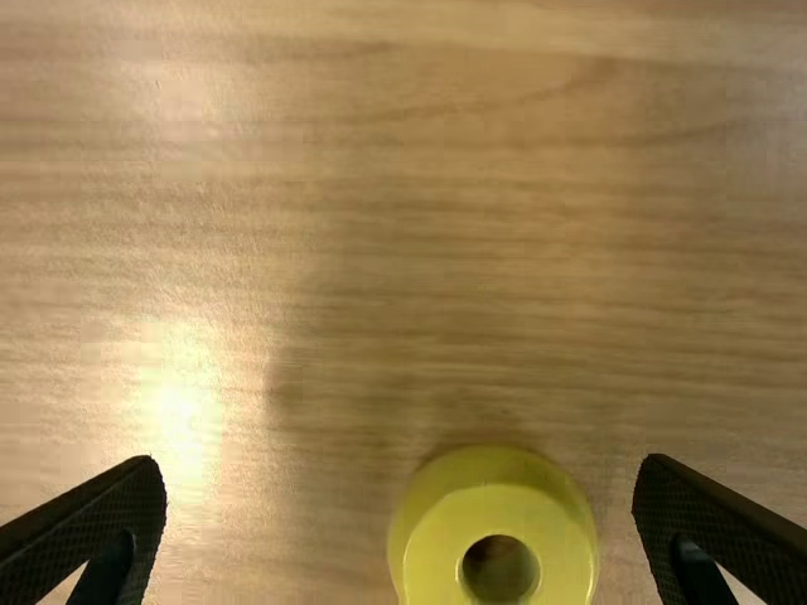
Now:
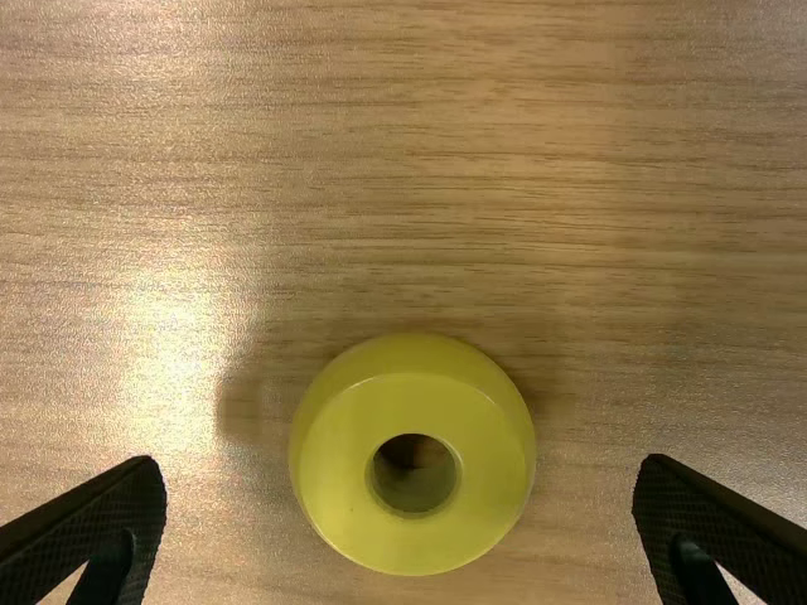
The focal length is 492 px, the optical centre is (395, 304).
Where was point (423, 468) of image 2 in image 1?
[494, 559]
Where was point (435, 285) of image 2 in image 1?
[513, 403]
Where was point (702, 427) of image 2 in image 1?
hidden
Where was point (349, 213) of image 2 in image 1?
[445, 341]
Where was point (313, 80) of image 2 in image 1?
[424, 236]
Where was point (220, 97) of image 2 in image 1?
[347, 245]
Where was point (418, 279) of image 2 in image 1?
[498, 397]
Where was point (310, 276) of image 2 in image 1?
[409, 390]
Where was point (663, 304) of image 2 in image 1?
[704, 427]
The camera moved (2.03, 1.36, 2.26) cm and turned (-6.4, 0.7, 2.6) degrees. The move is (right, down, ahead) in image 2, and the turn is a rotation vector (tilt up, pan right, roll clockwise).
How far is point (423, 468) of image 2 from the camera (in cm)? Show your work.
In image 1: (494, 559)
Lens distortion: small
Without the rotation = (494, 559) rotated by (6.4, -0.7, -2.6) degrees = (493, 488)
Shift in x = 493 - 423 = 70 px
Pixels from centre = 493 - 395 = 98 px
Depth = (focal length * move right - pixels from centre * move ahead) / shift = (492 * 2.03 - 98 * 2.26) / 70 = (998.76 - 221.48) / 70 = 777.28 / 70 = 11.1 cm
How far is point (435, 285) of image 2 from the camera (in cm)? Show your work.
In image 1: (513, 403)
Lens distortion: small
Without the rotation = (513, 403) rotated by (6.4, -0.7, -2.6) degrees = (508, 341)
Shift in x = 508 - 435 = 73 px
Pixels from centre = 508 - 395 = 113 px
Depth = (focal length * move right - pixels from centre * move ahead) / shift = (492 * 2.03 - 113 * 2.26) / 73 = (998.76 - 255.38) / 73 = 743.38 / 73 = 10.2 cm
